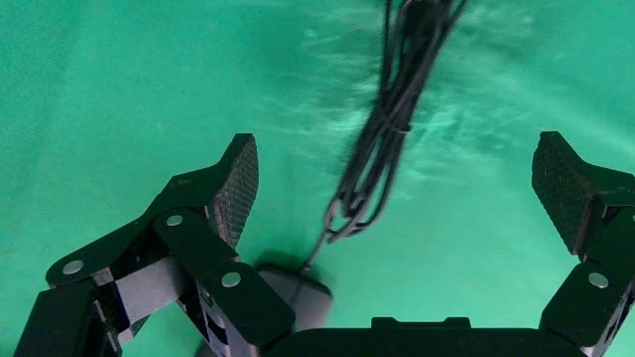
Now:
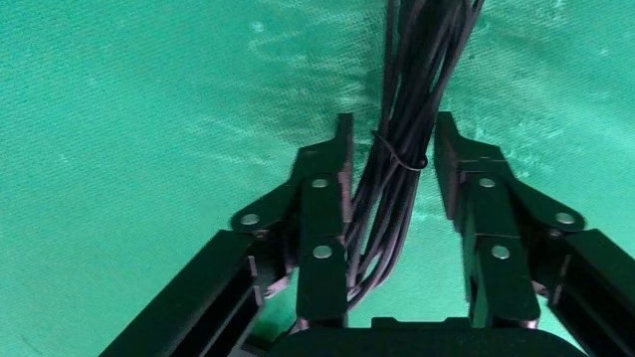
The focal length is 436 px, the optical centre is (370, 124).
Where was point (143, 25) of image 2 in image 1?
[226, 29]
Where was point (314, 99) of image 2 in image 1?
[346, 86]
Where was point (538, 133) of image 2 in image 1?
[511, 116]
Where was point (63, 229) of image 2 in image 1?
[154, 179]
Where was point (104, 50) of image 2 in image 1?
[196, 46]
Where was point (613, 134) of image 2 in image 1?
[568, 118]
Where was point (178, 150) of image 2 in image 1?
[244, 121]
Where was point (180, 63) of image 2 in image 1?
[251, 57]
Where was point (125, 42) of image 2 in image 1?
[212, 41]
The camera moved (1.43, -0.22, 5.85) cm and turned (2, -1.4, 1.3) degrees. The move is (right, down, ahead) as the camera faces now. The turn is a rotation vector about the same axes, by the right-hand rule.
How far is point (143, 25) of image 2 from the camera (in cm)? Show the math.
Match in image 1: (226, 29)
Lens distortion: small
With the camera's turn undone = (226, 29) rotated by (-2, 1.4, -1.3) degrees = (237, 49)
Shift in x = 237 - 143 = 94 px
Pixels from centre = 237 - 370 = -133 px
Depth = (focal length · move right - pixels from centre · move ahead) / shift = (436 · 1.43 - (-133) · 5.85) / 94 = (623.48 - (-778.05)) / 94 = 1401.53 / 94 = 14.9 cm
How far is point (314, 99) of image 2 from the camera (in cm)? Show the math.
Match in image 1: (346, 86)
Lens distortion: small
With the camera's turn undone = (346, 86) rotated by (-2, 1.4, -1.3) degrees = (356, 102)
Shift in x = 356 - 314 = 42 px
Pixels from centre = 356 - 370 = -14 px
Depth = (focal length · move right - pixels from centre · move ahead) / shift = (436 · 1.43 - (-14) · 5.85) / 42 = (623.48 - (-81.9)) / 42 = 705.38 / 42 = 16.8 cm
